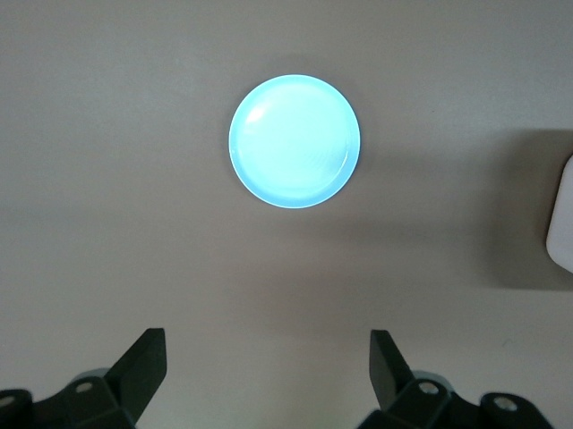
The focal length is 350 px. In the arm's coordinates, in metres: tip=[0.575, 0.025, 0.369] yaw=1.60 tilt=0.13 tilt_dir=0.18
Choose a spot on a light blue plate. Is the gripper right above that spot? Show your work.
Light blue plate: pixel (295, 131)
Where the gripper would land: (277, 206)
Error right in the image: about 0.028 m
Error up in the image: about 0.109 m
Image right, in the arm's axes = (cos(yaw), sin(yaw)) = (cos(1.60), sin(1.60)) = (-0.029, 1.000)
Image up, in the arm's axes = (-sin(yaw), cos(yaw)) = (-1.000, -0.029)
Move = error right * image right + error up * image up = 0.028 * (-0.029, 1.000) + 0.109 * (-1.000, -0.029) = (-0.110, 0.025) m
New position = tip + move = (0.575, 0.025) + (-0.110, 0.025) = (0.465, 0.050) m
Length of the move = sqrt((-0.110)^2 + 0.025^2) = 0.113 m
Lined up (within 0.02 m)? 0.113 >= 0.02, so no
